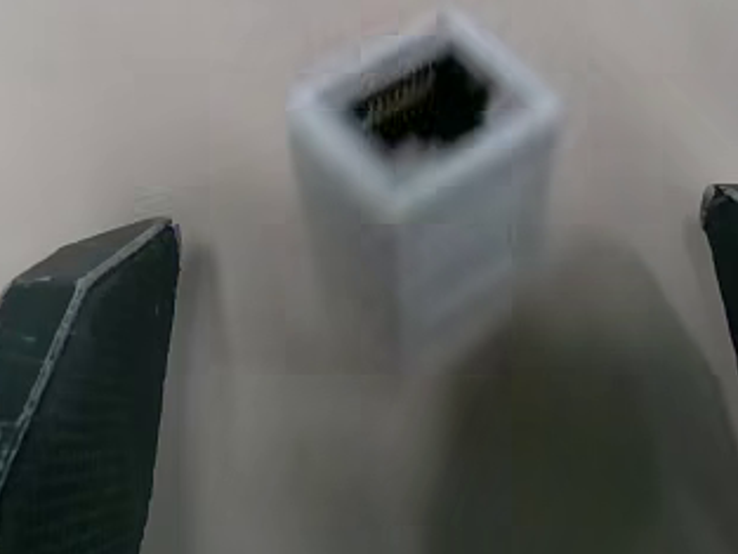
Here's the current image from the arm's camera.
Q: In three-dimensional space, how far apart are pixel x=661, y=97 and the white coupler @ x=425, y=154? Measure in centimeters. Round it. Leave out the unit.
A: 4
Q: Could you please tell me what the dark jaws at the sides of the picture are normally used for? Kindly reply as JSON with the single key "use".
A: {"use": "gripping and holding objects"}
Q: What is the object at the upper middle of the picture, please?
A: It is a white, box-shaped connector that looks like a network cable coupler, with metal contacts inside its opening.
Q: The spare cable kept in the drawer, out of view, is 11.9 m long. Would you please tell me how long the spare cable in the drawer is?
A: The spare cable in the drawer is 11.9 m long.
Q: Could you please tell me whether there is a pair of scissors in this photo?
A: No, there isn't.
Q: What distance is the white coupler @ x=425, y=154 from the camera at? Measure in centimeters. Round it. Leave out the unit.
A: 9
